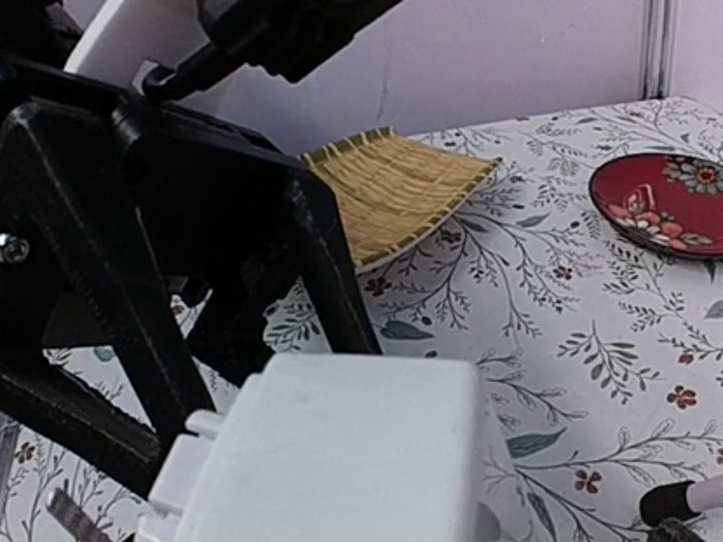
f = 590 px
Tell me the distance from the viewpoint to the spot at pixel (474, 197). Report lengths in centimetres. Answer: 48.3 centimetres
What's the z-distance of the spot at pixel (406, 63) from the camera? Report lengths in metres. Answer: 0.618 metres
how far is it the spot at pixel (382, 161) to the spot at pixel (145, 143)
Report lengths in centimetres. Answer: 39.1 centimetres
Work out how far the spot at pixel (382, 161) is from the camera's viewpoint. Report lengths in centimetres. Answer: 50.5 centimetres
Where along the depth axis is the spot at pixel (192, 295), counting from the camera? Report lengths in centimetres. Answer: 19.0 centimetres
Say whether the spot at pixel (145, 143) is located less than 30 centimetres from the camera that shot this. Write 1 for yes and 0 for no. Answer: 1
